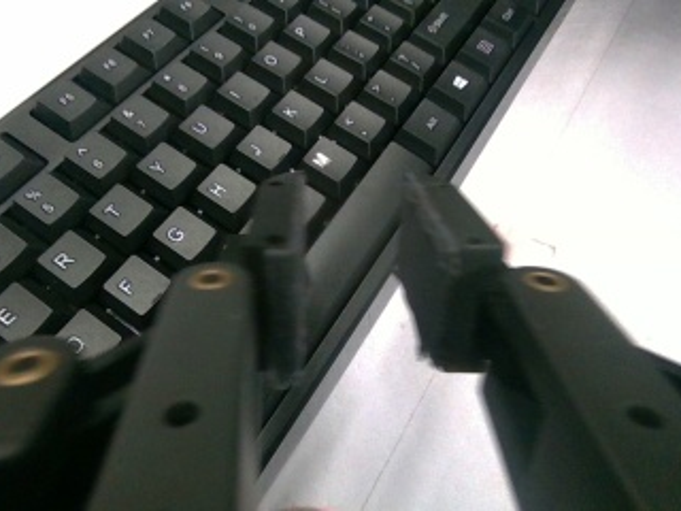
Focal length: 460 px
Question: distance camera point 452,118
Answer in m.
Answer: 0.162 metres

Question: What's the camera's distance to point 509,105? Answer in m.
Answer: 0.194 metres

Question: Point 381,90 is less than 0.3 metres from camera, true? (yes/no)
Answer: Yes

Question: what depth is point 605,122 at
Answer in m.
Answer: 0.198 metres

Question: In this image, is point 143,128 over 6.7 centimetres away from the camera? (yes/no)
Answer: Yes

